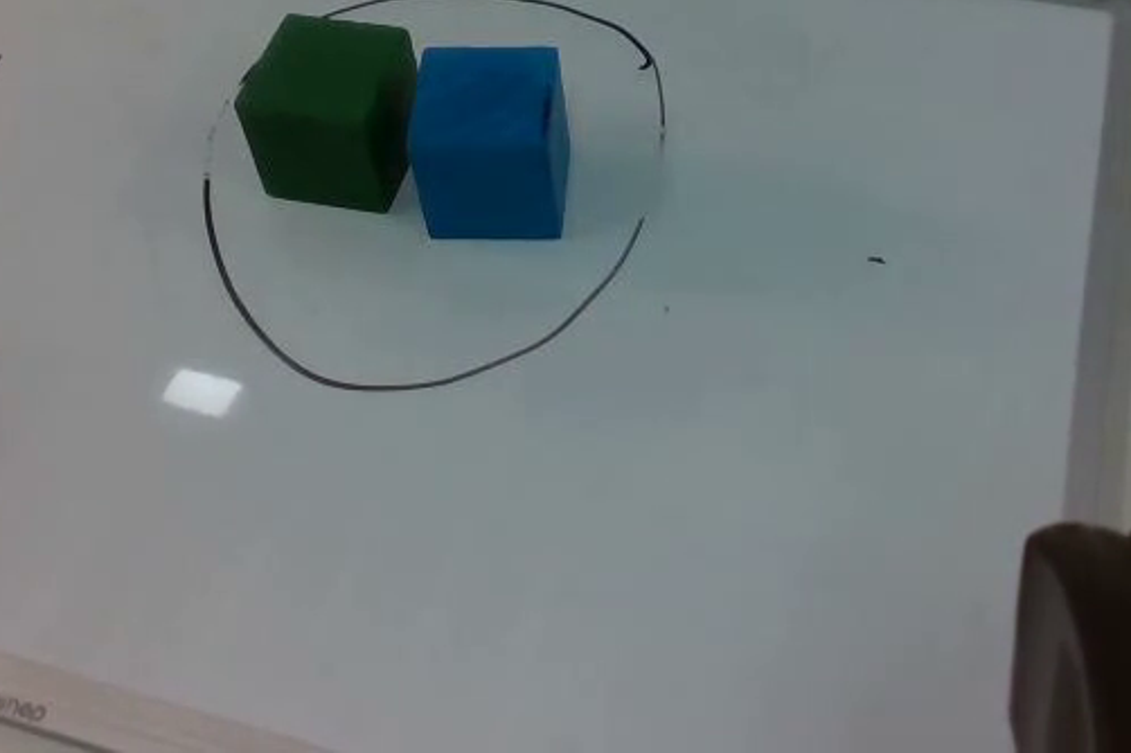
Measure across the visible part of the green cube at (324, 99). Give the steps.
Physical size ≈ 6.7 cm
Endpoints: (312, 201), (335, 20)
Size in pixels = sqrt((335 - 312)^2 + (201 - 20)^2) = 182 px
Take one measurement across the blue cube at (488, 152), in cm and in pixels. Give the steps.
Physical size ≈ 6.7 cm
Endpoints: (488, 48), (488, 237)
Size in pixels = 237 - 48 = 189 px
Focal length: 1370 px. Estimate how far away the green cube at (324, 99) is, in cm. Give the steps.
Distance from the camera = focal length * physical size / size in pixels = 1370 * 6.7 / 182 = 50.4 cm
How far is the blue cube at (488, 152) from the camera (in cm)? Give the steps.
Distance from the camera = focal length * physical size / size in pixels = 1370 * 6.7 / 189 = 48.6 cm
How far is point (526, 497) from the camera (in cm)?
42.8
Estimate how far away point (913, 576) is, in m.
0.403
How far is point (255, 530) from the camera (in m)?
0.427
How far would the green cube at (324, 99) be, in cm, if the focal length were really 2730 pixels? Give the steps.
Distance from the camera = focal length * physical size / size in pixels = 2730 * 6.7 / 182 = 100.5 cm
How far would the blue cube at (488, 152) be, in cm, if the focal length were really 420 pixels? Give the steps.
Distance from the camera = focal length * physical size / size in pixels = 420 * 6.7 / 189 = 14.9 cm
